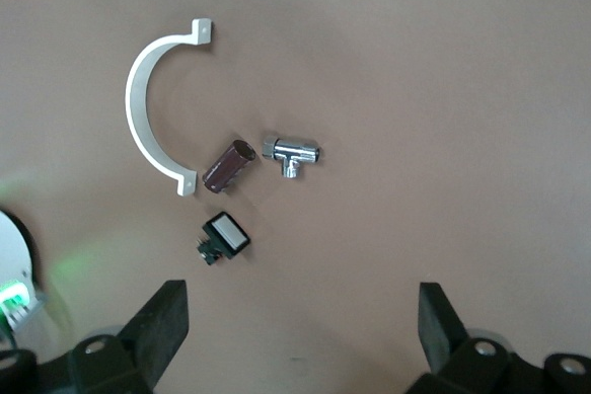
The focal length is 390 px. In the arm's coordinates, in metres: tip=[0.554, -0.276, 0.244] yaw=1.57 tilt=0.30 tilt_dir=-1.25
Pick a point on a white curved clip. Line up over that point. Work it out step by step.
White curved clip: at (147, 59)
Going straight down, the gripper lands at: (386, 172)
Offset right in the picture ~ -0.265 m
Offset up in the picture ~ 0.122 m
Picture right, in the arm's axes = (cos(yaw), sin(yaw)) = (cos(1.57), sin(1.57)) = (0.001, 1.000)
Picture up, in the arm's axes = (-sin(yaw), cos(yaw)) = (-1.000, 0.001)
Move = offset right * picture right + offset up * picture up = -0.265 * (0.001, 1.000) + 0.122 * (-1.000, 0.001) = (-0.122, -0.265) m
Target = tip + move = (0.554, -0.276) + (-0.122, -0.265) = (0.432, -0.541) m
Length of the move = sqrt((-0.122)**2 + (-0.265)**2) = 0.292 m
Already lined up (within 0.02 m)? 0.292 >= 0.02, so no
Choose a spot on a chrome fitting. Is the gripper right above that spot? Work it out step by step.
Chrome fitting: at (294, 153)
Going straight down, the gripper lands at: (386, 172)
Offset right in the picture ~ -0.092 m
Offset up in the picture ~ 0.020 m
Picture right, in the arm's axes = (cos(yaw), sin(yaw)) = (cos(1.57), sin(1.57)) = (0.001, 1.000)
Picture up, in the arm's axes = (-sin(yaw), cos(yaw)) = (-1.000, 0.001)
Move = offset right * picture right + offset up * picture up = -0.092 * (0.001, 1.000) + 0.020 * (-1.000, 0.001) = (-0.020, -0.092) m
Target = tip + move = (0.554, -0.276) + (-0.020, -0.092) = (0.534, -0.368) m
Length of the move = sqrt((-0.020)**2 + (-0.092)**2) = 0.094 m
Lined up (within 0.02 m)? 0.094 >= 0.02, so no
